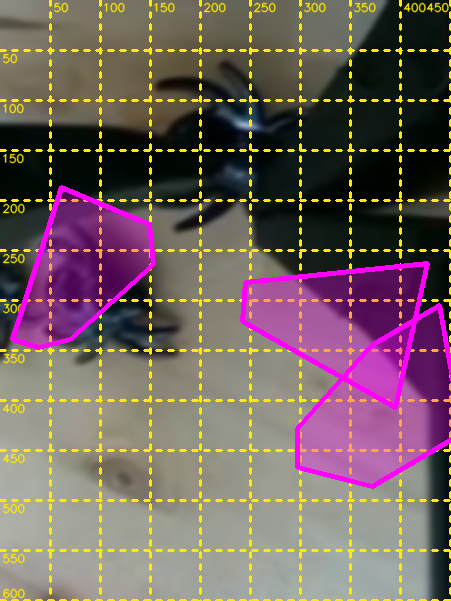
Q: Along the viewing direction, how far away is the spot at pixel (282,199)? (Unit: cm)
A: 9.5 cm
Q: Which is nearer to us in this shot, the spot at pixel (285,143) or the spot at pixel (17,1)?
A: the spot at pixel (285,143)
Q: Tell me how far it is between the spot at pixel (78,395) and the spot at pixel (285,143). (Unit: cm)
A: 6.8 cm
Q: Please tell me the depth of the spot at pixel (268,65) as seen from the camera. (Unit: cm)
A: 10.8 cm
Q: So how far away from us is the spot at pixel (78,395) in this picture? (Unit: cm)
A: 13.4 cm
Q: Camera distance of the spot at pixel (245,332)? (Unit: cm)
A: 11.9 cm
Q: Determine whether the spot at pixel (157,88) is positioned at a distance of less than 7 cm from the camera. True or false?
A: false
